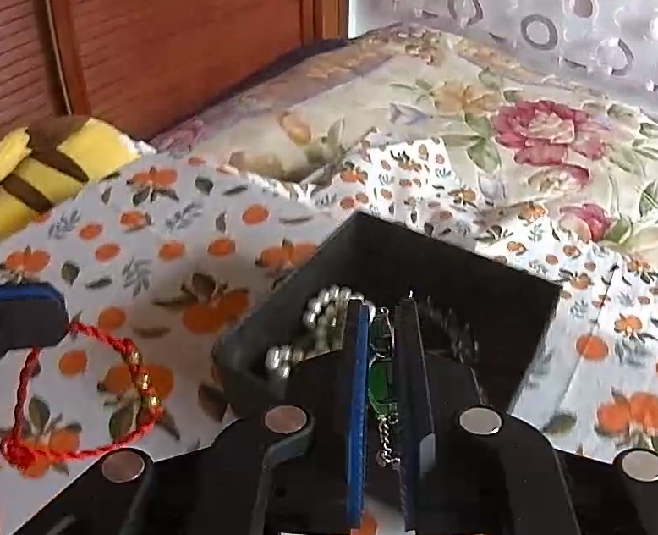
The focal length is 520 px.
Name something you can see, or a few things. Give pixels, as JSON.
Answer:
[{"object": "fine chain", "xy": [384, 381]}, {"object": "red cord bracelet", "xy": [79, 402]}]

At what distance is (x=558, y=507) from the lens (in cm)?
6.2

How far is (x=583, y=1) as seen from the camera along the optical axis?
1.59m

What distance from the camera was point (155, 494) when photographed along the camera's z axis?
0.07 metres

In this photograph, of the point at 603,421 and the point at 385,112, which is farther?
the point at 385,112

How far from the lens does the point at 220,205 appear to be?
1.331ft

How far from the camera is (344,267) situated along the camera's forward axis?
306mm

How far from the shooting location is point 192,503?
73 millimetres

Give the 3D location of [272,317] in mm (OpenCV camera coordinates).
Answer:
(-28, 26, 262)

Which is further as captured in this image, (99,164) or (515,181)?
(515,181)

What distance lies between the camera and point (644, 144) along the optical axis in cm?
95.5

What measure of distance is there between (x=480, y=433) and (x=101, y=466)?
0.197 feet

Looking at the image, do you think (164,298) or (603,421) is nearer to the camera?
(603,421)

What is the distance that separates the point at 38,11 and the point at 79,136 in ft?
1.17

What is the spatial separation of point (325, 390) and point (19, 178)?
2.055ft

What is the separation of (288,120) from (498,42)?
1.39m

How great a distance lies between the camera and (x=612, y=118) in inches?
40.82

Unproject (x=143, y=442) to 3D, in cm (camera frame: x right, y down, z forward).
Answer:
(-10.0, 9.5, 25.6)
